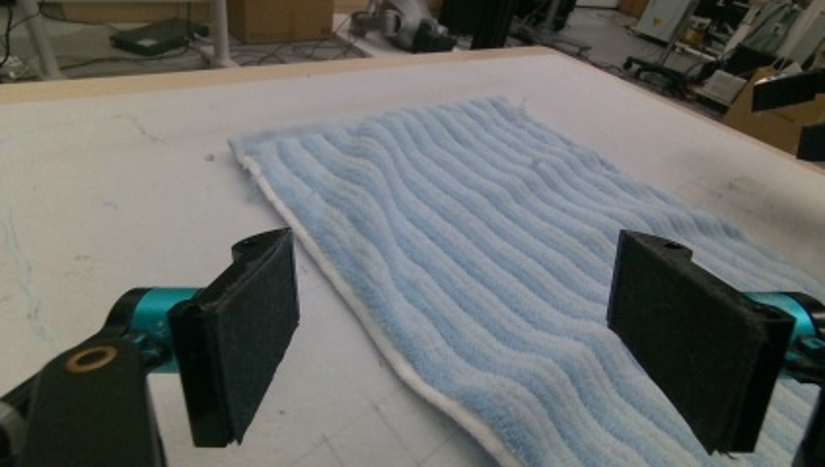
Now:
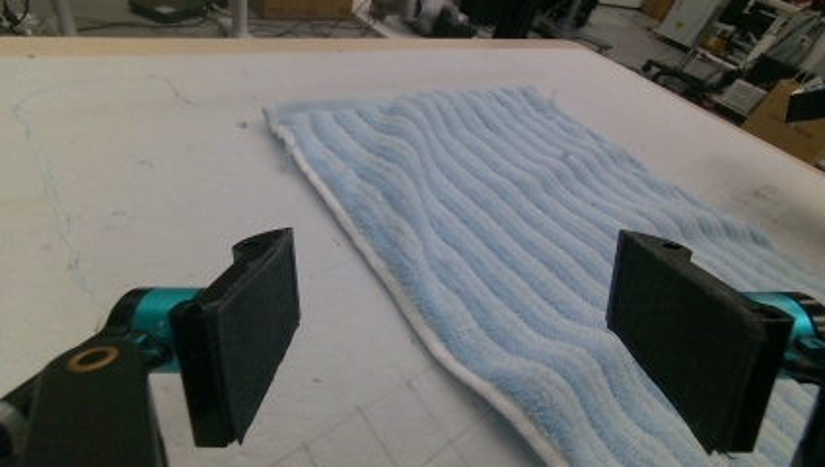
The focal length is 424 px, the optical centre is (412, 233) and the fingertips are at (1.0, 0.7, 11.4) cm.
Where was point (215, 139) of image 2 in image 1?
[181, 174]
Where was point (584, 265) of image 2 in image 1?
[555, 273]
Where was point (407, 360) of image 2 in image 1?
[374, 385]
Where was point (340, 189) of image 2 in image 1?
[306, 216]
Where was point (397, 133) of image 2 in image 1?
[364, 154]
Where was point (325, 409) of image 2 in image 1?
[291, 441]
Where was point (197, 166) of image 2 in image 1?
[162, 203]
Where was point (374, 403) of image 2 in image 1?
[341, 431]
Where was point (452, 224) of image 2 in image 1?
[420, 242]
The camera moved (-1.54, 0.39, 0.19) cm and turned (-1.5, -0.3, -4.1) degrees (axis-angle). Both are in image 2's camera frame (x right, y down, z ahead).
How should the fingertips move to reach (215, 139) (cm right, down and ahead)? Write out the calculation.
Match in image 1: (181, 174)
Lens distortion: small
Without the rotation = (181, 174) rotated by (1.5, 0.3, 4.1) degrees = (188, 146)
Disparity in x = 188 − 215 = -27 px
Pixels from centre = 188 − 412 = -224 px
Depth = (focal length × move right − pixels from centre × move ahead) / disparity = (424 × (-1.54) − (-224) × 0.19) / (-27) = (-652.96 − (-42.56)) / (-27) = -610.4 / (-27) = 22.6 cm
Right of the camera = (x − centre x) × depth / focal length = (215 − 412) × 22.6 / 424 = -10.5 cm
Down from the camera = (y − centre y) × depth / focal length = (139 − 233) × 22.6 / 424 = -5.0 cm
From the fingertips = (right, down, depth) − fingertips = (-10.5, -5.0, 22.6) − (1.0, 0.7, 11.4) = (-11.5, -5.7, 11.2) cm
Would the fingertips close on that exact spot? no
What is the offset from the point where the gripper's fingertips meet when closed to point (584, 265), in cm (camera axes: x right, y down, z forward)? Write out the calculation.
Match in image 1: (555, 273)
Lens distortion: small
Without the rotation = (555, 273) rotated by (1.5, 0.3, 4.1) degrees = (554, 272)
Disparity in x = 554 − 584 = -30 px
Pixels from centre = 554 − 412 = 142 px
Depth = (focal length × move right − pixels from centre × move ahead) / disparity = (424 × (-1.54) − 142 × 0.19) / (-30) = (-652.96 − 26.98) / (-30) = -679.94 / (-30) = 22.7 cm
Right of the camera = (x − centre x) × depth / focal length = (584 − 412) × 22.7 / 424 = 9.2 cm
Down from the camera = (y − centre y) × depth / focal length = (265 − 233) × 22.7 / 424 = 1.7 cm
From the fingertips = (right, down, depth) − fingertips = (9.2, 1.7, 22.7) − (1.0, 0.7, 11.4) = (8.2, 1.0, 11.3) cm
Would the fingertips close on that exact spot? no
